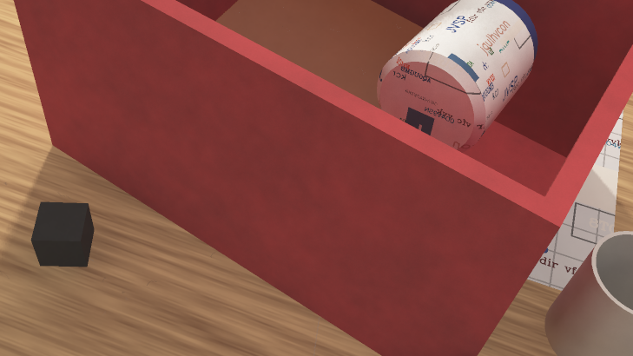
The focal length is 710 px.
Roughly how far is the jar at pixel [460, 69] from the cube at pixel [62, 234] in the actual scene?

About 12.4 inches.

What's the distance from my viewpoint to the cube at pixel [62, 234]?

About 21.1 inches.

I'd like to know which is nearer the camera: pixel [408, 115] or pixel [484, 141].

Pixel [408, 115].

How far is the jar at pixel [460, 69] from where the picture was taken?

About 18.8 inches.

How distant is the mug at pixel [612, 327] from pixel [224, 156]?

About 11.6 inches.

Tell me how far into the scene the mug at pixel [612, 327] sits, measured from the camera.

About 19.5 inches.

